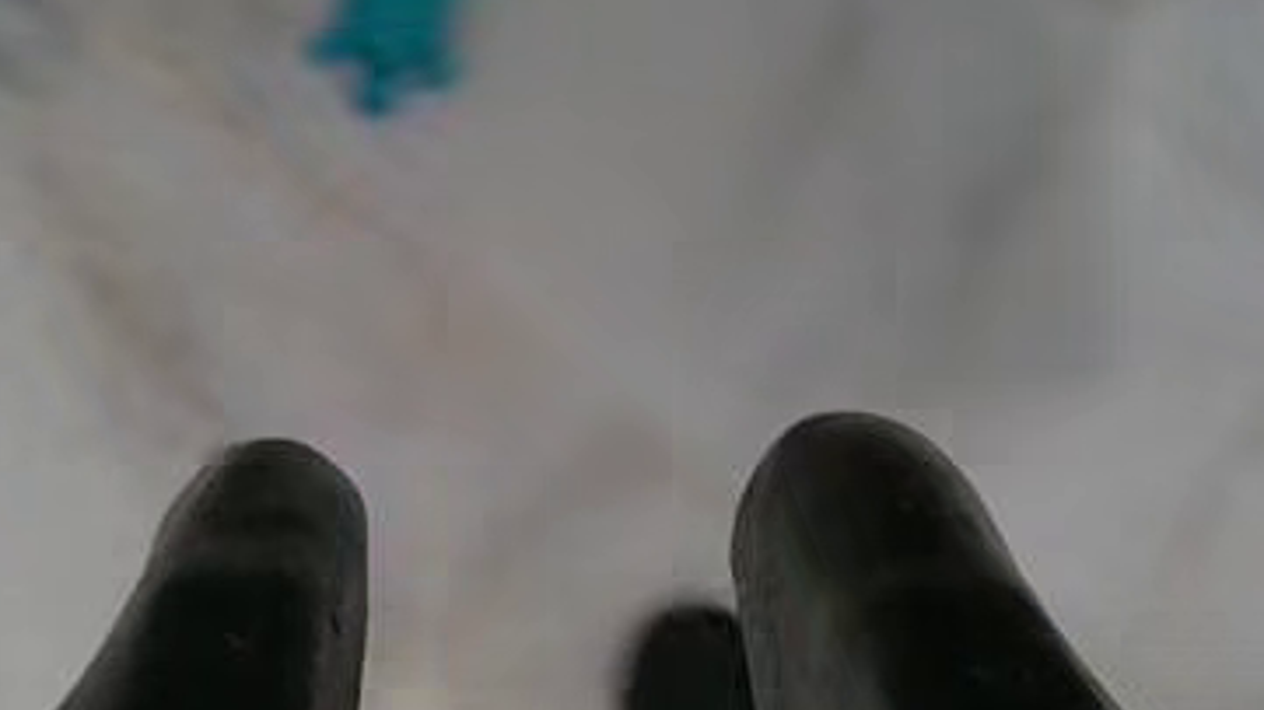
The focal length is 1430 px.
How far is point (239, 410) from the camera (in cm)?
63.4
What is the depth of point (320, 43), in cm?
63.4
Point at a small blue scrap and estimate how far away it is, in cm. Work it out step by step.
Pixel: (397, 5)
Opposite edges: (326, 7), (461, 32)
Size in pixels = √((461 − 326)² + (32 − 7)²) = 137 px
Real size ≈ 6.1 cm
Distance from the camera = focal length × real size ÷ size in pixels = 1430 × 6.1 ÷ 137 = 63.7 cm
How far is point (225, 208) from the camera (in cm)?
63.6
